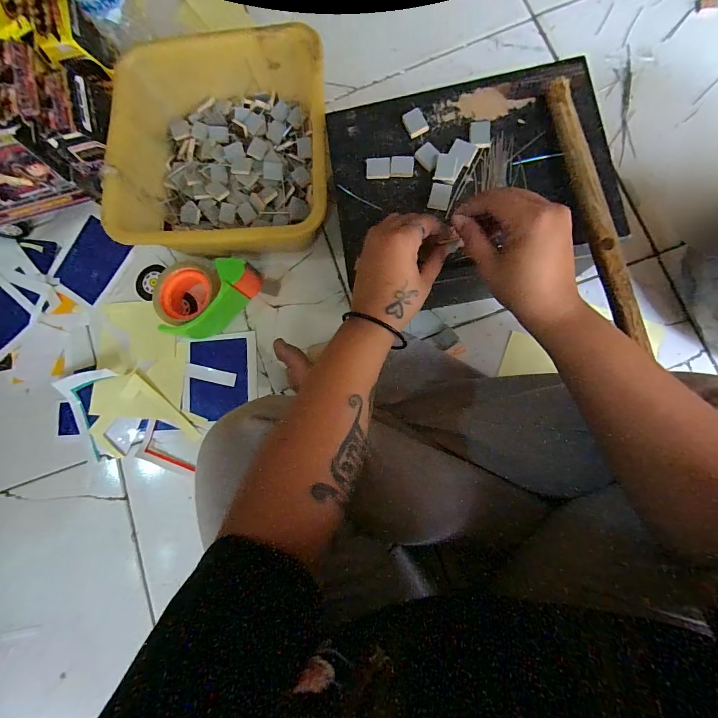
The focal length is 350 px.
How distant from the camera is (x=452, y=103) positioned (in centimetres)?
37.7

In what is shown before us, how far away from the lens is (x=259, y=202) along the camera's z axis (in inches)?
17.99

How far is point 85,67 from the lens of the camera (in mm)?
500

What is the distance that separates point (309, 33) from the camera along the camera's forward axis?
0.424 metres

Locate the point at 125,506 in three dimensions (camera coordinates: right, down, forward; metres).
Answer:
(-0.346, 0.219, 0.512)

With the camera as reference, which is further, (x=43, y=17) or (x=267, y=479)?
(x=43, y=17)

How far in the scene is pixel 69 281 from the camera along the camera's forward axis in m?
0.571

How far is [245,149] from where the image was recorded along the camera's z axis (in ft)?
1.553

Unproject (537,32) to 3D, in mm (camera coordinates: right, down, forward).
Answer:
(263, -481, 519)

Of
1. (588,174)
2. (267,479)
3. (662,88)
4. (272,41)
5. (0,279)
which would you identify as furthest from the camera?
(0,279)

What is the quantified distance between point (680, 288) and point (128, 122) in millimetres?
734

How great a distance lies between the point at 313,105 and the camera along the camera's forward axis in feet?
1.365

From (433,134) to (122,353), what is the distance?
523 millimetres

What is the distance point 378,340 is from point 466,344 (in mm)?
217

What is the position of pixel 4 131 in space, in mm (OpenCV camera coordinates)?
(-414, -265, 407)

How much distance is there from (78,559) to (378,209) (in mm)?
633

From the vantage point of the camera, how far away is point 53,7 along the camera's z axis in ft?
1.564

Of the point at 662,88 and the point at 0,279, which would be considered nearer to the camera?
the point at 662,88

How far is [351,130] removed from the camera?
390 mm

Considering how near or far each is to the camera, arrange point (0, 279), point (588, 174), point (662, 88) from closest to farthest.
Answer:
point (588, 174) < point (662, 88) < point (0, 279)

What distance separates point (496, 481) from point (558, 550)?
0.244 feet

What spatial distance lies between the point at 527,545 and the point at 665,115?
0.597m
